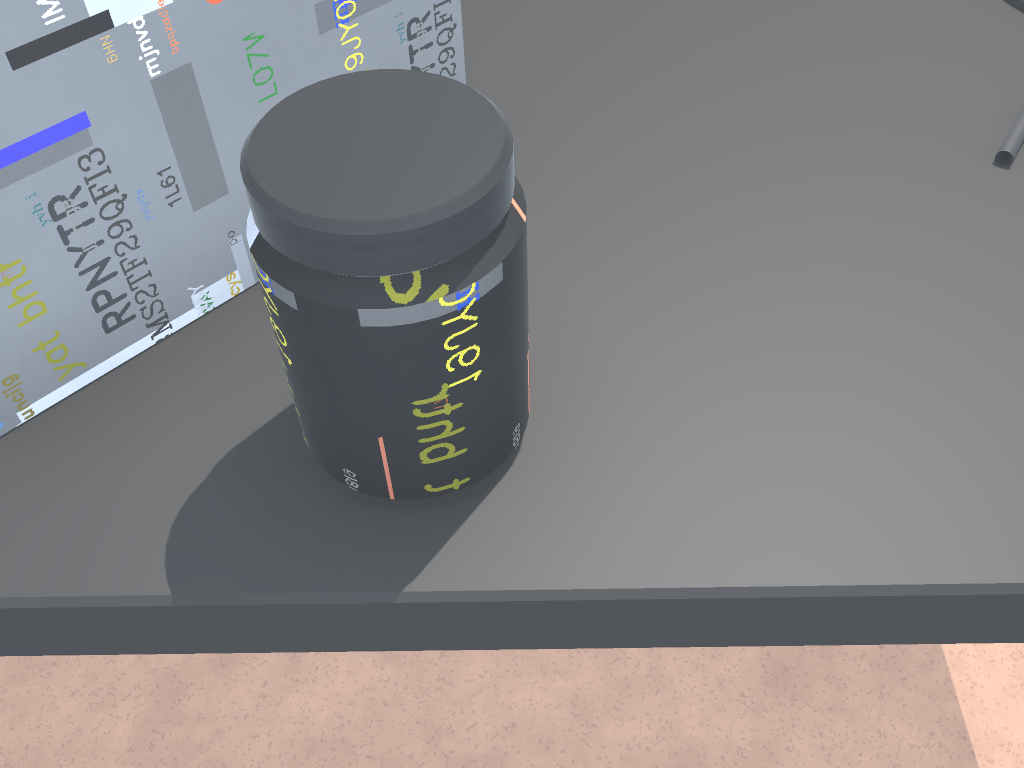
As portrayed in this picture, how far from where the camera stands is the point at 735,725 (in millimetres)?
952

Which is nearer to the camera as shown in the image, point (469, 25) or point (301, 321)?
point (301, 321)

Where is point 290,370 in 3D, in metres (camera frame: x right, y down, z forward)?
(-0.054, -0.003, 0.247)

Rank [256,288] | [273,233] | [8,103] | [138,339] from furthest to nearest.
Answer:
[256,288]
[138,339]
[8,103]
[273,233]

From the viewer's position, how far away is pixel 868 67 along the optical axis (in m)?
0.405

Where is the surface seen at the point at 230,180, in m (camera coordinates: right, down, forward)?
(-0.083, -0.060, 0.299)

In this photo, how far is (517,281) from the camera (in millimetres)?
234

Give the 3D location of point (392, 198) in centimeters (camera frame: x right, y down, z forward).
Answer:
(-2.4, -3.8, 20.5)

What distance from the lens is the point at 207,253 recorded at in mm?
308

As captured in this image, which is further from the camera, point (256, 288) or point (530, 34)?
point (530, 34)

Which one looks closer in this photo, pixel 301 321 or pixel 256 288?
pixel 301 321

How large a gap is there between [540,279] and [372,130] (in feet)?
0.381

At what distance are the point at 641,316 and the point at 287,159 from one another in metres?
0.136

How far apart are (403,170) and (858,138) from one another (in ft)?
0.743

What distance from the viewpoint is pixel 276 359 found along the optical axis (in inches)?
12.10

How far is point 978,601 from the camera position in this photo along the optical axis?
0.832ft

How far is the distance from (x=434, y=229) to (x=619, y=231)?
14.9 centimetres

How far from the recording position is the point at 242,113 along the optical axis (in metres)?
0.290

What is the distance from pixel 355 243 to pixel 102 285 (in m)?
0.119

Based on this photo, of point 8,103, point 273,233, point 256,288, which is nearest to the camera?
point 273,233

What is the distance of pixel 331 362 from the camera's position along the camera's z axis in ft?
0.750

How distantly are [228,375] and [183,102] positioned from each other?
0.079m

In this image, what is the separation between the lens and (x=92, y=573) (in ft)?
0.851
